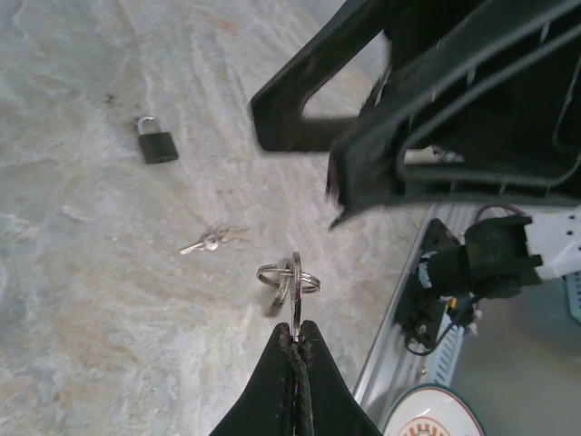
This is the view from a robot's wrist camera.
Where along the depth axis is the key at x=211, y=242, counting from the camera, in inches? About 14.0 in from the camera.
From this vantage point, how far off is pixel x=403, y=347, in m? 0.441 m from the camera.
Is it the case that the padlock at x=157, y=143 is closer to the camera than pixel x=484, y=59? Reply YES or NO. NO
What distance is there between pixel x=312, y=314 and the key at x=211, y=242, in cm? approx 13.5 cm
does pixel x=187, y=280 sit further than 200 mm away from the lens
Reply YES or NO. YES
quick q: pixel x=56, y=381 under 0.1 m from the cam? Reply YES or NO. NO
